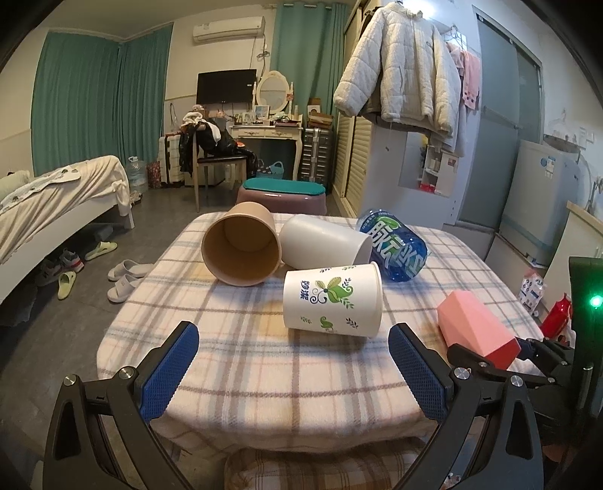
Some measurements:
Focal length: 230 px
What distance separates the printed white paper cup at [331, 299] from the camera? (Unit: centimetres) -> Close to 18.1cm.
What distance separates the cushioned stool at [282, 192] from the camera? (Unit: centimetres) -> Close to 77.5cm.
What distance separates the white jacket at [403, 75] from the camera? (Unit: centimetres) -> Close to 72.5cm.
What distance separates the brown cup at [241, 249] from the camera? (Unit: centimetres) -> Close to 32.1cm.
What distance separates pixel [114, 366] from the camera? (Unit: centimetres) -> Close to 14.5cm.
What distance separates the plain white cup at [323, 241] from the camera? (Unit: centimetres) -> Close to 25.2cm.
